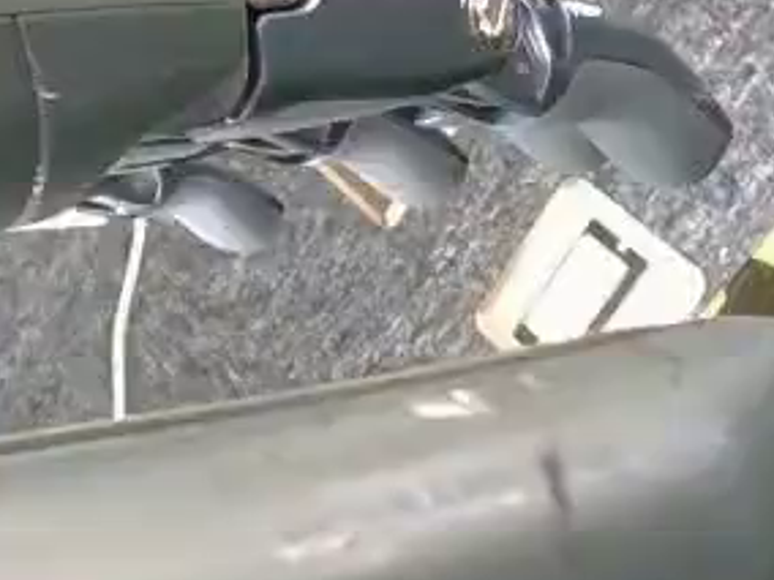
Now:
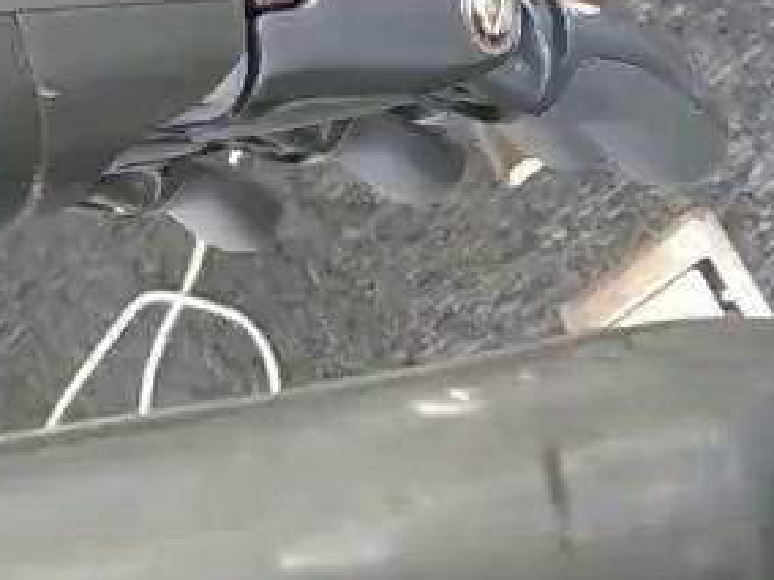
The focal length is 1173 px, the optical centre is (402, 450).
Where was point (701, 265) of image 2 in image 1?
[591, 228]
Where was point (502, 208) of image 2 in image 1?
[390, 247]
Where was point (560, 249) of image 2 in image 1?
[455, 263]
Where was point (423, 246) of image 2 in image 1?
[328, 309]
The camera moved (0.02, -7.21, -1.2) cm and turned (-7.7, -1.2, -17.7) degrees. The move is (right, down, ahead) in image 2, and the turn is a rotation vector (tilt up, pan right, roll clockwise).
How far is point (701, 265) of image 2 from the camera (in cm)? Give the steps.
Same point in image 1: (591, 228)
Lens distortion: small
Corrected for the turn = (591, 228) rotated by (7.7, 1.2, 17.7) degrees = (708, 136)
Shift in y = 136 - 265 = -129 px
Pixels from centre = 136 - 450 = -314 px
Depth = (focal length × move down - pixels from centre × move ahead) / shift = (1173 × (-7.21) - (-314) × (-1.2)) / (-129) = (-8457.33 - 376.8) / (-129) = -8834.13 / (-129) = 68.5 cm
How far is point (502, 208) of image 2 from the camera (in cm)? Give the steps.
Same point in image 1: (390, 247)
Lens distortion: small
Corrected for the turn = (390, 247) rotated by (7.7, 1.2, 17.7) degrees = (503, 92)
Shift in y = 92 - 208 = -116 px
Pixels from centre = 92 - 450 = -358 px
Depth = (focal length × move down - pixels from centre × move ahead) / shift = (1173 × (-7.21) - (-358) × (-1.2)) / (-116) = (-8457.33 - 429.6) / (-116) = -8886.93 / (-116) = 76.6 cm
